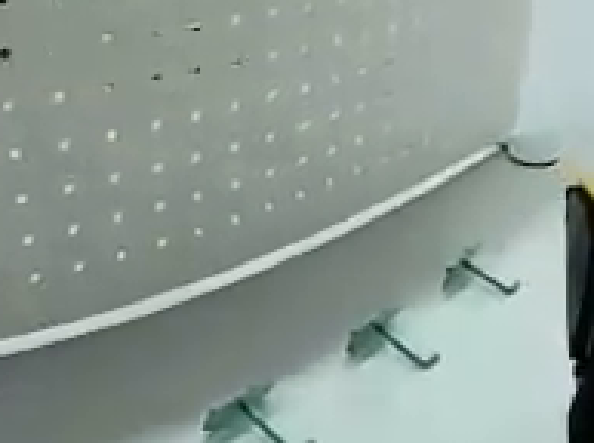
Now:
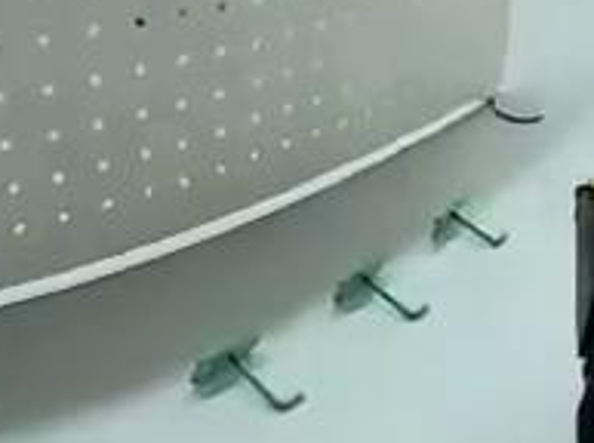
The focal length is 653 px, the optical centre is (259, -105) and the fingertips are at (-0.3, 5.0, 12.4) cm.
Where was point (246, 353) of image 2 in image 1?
[257, 402]
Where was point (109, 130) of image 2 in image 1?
[124, 184]
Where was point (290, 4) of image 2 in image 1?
[305, 59]
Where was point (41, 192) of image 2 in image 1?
[55, 243]
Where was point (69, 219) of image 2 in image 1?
[82, 270]
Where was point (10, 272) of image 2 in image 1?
[19, 321]
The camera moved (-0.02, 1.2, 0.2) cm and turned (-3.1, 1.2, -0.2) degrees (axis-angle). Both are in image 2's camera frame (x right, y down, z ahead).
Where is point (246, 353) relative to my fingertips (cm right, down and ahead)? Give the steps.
In image 1: (257, 402)
Lens distortion: too large to triangulate
Depth: about 26.4 cm
Right of the camera: about -0.7 cm
Down from the camera: about 22.6 cm
Offset = (right, down, depth) - fingertips = (-0.7, 22.6, 26.4) - (-0.3, 5.0, 12.4) = (-0.4, 17.6, 14.0) cm
Between the fingers? no
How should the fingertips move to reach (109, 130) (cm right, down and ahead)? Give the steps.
In image 1: (124, 184)
Lens distortion: too large to triangulate
Depth: about 31.9 cm
Right of the camera: about -7.9 cm
Down from the camera: about 12.3 cm
Offset = (right, down, depth) - fingertips = (-7.9, 12.3, 31.9) - (-0.3, 5.0, 12.4) = (-7.6, 7.3, 19.5) cm
Between the fingers? no
